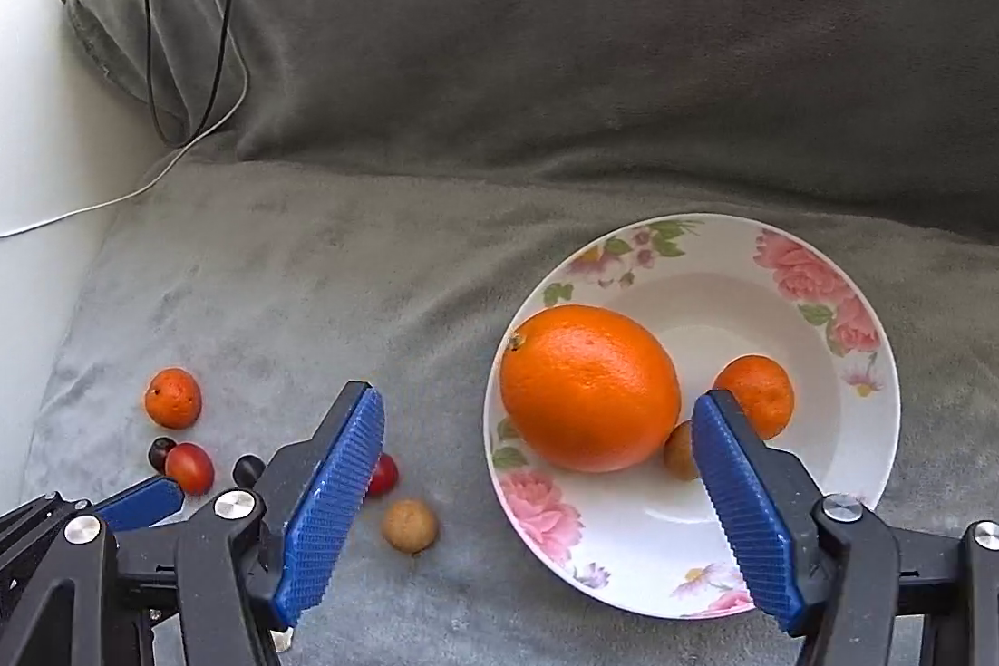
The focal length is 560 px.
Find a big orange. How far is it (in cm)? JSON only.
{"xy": [586, 381], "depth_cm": 19.3}
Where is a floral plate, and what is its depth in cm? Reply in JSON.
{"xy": [718, 286], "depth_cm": 25.4}
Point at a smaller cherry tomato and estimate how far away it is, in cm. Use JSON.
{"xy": [189, 466], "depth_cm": 27.2}
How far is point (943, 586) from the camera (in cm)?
5.6
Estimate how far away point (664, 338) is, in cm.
25.8
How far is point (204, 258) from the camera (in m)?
0.369
